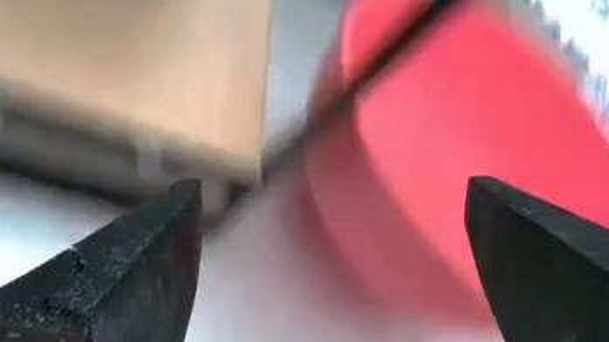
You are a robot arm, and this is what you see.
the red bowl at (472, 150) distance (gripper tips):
0.182 metres
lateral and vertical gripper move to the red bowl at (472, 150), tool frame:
right: 0.080 metres, down: 0.058 metres
